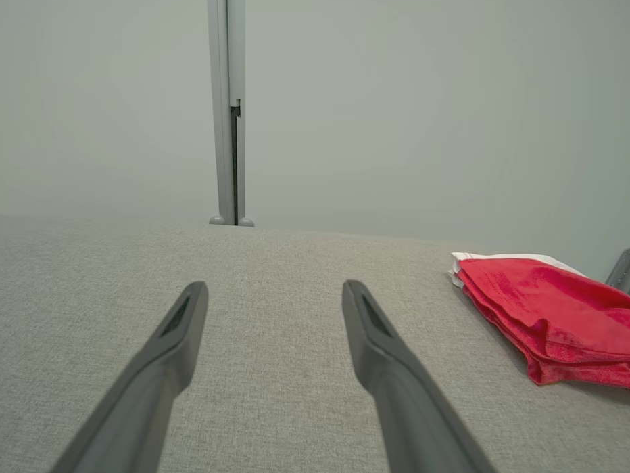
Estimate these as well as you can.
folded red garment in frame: YES
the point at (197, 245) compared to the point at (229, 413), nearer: The point at (229, 413)
